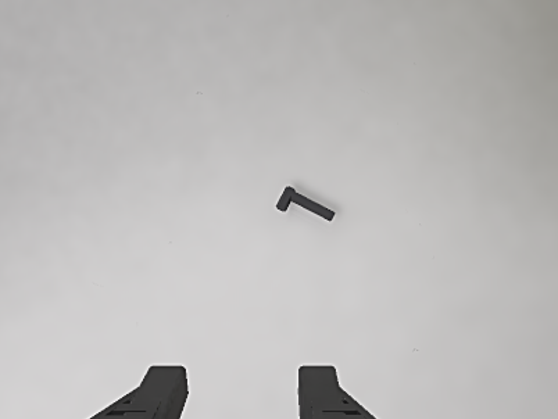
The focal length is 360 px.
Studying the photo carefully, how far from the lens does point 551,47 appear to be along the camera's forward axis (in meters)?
0.409

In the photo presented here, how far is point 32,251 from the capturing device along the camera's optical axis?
10.83 inches

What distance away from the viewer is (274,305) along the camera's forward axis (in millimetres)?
285

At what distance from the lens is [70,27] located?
34.1 cm

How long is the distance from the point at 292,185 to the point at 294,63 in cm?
11.9

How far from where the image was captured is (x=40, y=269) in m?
0.272

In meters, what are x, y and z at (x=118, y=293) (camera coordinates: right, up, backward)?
(-0.123, -0.067, -0.273)

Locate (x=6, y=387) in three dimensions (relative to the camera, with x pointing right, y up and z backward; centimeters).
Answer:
(-19.3, -12.8, -24.2)

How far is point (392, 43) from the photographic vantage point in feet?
1.255

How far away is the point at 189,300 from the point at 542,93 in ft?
1.309

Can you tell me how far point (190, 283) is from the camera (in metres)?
0.282

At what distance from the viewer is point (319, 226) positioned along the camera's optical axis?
0.312m

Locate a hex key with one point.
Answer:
(303, 203)
